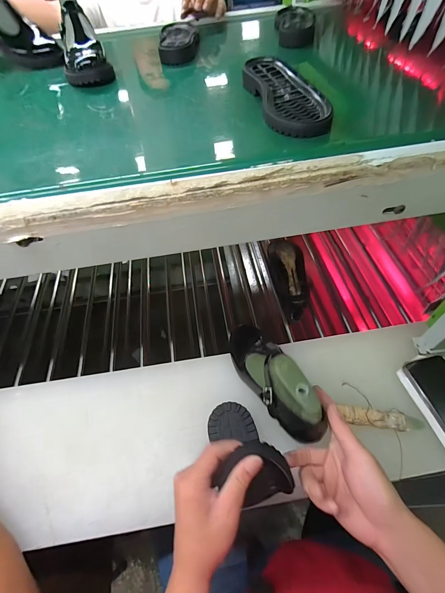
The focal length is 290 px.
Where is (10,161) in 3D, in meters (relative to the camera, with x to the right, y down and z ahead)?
(-0.296, -0.188, 0.411)

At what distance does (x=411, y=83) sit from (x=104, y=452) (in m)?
0.833

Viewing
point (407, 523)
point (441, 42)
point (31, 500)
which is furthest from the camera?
point (441, 42)

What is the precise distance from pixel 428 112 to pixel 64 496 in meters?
0.859

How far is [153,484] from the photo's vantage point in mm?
434

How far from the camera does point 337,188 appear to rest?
1.102 ft

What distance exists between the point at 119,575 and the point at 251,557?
2.395 feet

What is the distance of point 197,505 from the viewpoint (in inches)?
12.27

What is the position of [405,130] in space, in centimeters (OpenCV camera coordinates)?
(35.8, -32.5, 57.6)

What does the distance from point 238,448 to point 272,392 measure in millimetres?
112

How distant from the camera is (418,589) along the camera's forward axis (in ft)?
0.969

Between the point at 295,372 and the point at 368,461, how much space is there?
0.420 ft

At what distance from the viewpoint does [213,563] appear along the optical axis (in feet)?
0.995

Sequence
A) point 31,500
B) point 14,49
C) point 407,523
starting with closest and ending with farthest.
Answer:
point 407,523
point 31,500
point 14,49

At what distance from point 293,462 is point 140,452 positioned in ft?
0.801

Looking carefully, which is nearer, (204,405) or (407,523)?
(407,523)

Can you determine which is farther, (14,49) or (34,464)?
(14,49)

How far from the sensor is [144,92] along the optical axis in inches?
49.17

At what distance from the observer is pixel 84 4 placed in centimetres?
95.9

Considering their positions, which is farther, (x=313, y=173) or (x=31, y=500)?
(x=31, y=500)

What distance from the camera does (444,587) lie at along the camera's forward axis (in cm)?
28.5

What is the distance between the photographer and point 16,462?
1.470ft

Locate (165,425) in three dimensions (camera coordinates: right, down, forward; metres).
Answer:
(-0.095, 0.214, 0.490)
